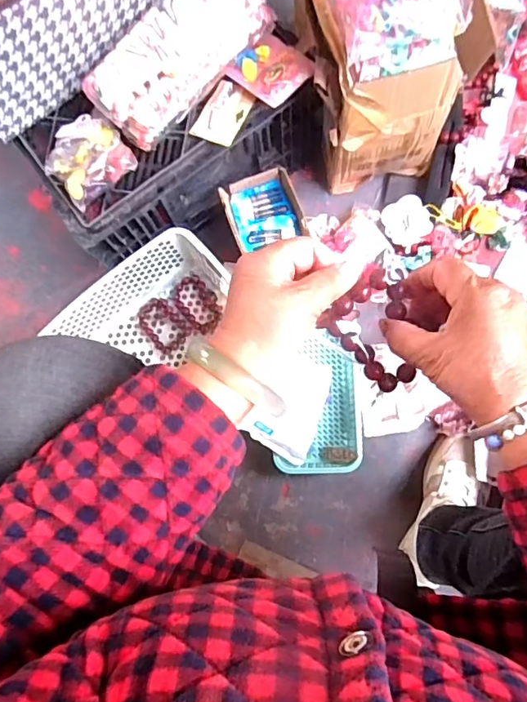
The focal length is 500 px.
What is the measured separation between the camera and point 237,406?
0.987 ft

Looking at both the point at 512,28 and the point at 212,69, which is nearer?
the point at 212,69

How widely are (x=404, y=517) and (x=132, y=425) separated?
0.585m

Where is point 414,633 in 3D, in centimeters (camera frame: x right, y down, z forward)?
(7.7, 14.4, 24.1)

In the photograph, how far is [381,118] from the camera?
24.91 inches

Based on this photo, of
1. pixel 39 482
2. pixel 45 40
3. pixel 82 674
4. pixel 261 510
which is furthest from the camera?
pixel 261 510

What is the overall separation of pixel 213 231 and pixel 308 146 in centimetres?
21.0

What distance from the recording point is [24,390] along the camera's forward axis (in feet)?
1.068

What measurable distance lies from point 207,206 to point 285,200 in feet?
0.420

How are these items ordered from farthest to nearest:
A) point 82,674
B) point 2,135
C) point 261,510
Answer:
1. point 261,510
2. point 2,135
3. point 82,674

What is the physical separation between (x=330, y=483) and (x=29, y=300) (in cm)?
58.8

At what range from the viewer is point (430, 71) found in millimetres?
593

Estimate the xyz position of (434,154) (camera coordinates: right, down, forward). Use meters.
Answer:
(0.268, -0.305, 0.800)

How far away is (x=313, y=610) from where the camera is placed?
239mm

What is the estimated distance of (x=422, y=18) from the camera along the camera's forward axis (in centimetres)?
56.9

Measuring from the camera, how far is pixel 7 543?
0.263 meters

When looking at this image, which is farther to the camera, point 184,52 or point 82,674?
point 184,52

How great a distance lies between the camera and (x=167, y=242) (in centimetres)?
77.0

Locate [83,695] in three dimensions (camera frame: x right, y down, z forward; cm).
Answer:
(-7.0, 13.5, 18.6)

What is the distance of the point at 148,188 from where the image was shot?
26.57 inches

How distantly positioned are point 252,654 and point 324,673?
31mm

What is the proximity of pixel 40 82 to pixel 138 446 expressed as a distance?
55.3cm

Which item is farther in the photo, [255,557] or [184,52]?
[255,557]
